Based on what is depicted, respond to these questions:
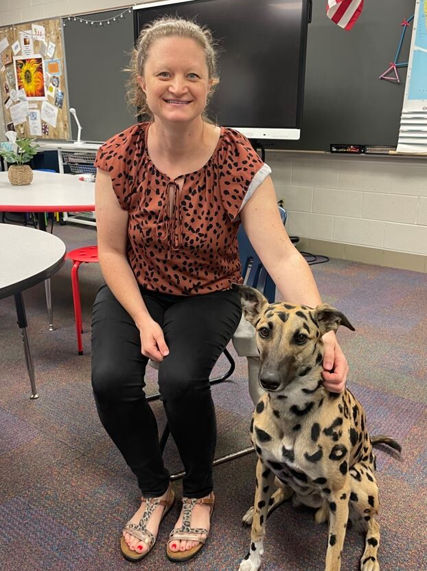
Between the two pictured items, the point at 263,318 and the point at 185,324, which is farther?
the point at 185,324

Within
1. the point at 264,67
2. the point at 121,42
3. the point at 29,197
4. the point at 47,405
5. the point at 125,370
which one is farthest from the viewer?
the point at 121,42

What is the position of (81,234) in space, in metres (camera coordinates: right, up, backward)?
(-1.32, 0.51, -4.93)

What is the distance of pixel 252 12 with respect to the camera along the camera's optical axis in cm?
361

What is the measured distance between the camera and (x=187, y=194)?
4.47 feet

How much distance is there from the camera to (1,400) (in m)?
2.05

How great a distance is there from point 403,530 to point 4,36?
6491 mm

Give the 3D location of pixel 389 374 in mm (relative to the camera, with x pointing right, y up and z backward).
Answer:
(815, -410, -2292)

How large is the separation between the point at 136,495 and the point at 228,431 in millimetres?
453

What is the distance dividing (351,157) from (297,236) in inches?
31.8

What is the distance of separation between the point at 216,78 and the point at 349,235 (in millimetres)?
2813

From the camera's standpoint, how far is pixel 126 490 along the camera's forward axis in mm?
1542

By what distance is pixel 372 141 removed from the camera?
3657 millimetres

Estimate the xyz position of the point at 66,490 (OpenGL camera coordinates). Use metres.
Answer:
(-0.46, -0.64, -1.54)

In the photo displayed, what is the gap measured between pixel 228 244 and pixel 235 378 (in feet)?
3.29

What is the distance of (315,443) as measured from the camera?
1038mm

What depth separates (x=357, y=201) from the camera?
12.7 ft

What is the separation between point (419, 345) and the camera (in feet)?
8.45

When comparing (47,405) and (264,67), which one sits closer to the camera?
(47,405)

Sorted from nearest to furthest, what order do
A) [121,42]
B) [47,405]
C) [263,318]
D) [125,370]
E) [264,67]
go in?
[263,318] < [125,370] < [47,405] < [264,67] < [121,42]

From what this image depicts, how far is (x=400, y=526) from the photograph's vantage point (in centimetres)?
142

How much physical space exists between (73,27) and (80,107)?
0.78m

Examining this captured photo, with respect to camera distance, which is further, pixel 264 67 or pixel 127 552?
pixel 264 67
